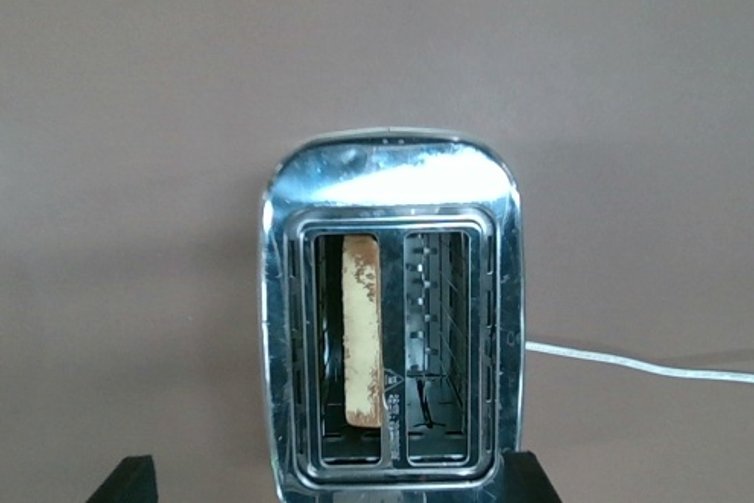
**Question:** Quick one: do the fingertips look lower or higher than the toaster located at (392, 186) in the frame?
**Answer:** lower

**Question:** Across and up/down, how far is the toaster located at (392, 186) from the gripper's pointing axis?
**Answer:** right by 2.5 centimeters and up by 7.5 centimeters

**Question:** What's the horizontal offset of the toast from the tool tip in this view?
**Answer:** right by 0.8 centimeters

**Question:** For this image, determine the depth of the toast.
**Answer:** about 33.6 centimeters

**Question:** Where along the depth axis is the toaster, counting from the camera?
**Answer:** about 32.9 centimeters

